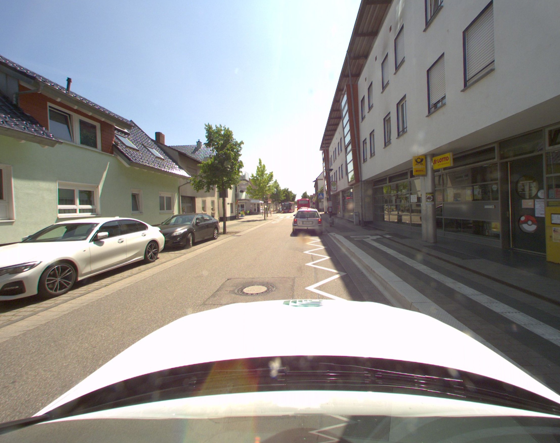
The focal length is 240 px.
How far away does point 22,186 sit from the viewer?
8989mm

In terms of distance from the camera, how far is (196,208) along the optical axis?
2329cm

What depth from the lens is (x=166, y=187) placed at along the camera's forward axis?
709 inches

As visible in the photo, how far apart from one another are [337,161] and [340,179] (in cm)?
271

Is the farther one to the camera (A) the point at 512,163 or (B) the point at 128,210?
(B) the point at 128,210

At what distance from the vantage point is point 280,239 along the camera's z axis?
39.0ft

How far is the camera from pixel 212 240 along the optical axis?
41.9 feet

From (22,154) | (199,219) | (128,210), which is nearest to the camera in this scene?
(22,154)

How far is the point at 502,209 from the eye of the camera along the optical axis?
254 inches

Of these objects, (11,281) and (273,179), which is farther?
(273,179)

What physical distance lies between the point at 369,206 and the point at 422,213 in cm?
819

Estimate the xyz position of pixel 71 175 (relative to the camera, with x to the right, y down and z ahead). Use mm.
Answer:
(-8543, -1925, 10768)

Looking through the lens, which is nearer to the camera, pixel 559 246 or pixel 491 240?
pixel 559 246

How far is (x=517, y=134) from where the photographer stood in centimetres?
575

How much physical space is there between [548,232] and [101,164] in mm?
16390

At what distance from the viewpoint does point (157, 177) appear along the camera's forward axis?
55.5 ft

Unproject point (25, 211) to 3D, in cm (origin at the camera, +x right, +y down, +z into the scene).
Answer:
(-863, -37, 910)

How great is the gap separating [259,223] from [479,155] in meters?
20.0

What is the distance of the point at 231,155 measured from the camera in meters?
16.2

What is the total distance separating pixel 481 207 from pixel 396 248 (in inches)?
117

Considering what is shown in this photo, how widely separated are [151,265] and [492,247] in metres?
9.87

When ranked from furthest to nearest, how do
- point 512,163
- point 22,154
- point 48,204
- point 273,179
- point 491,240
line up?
1. point 273,179
2. point 48,204
3. point 22,154
4. point 491,240
5. point 512,163

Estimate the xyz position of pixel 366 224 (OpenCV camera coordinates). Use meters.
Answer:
(6.06, 0.20, 16.64)
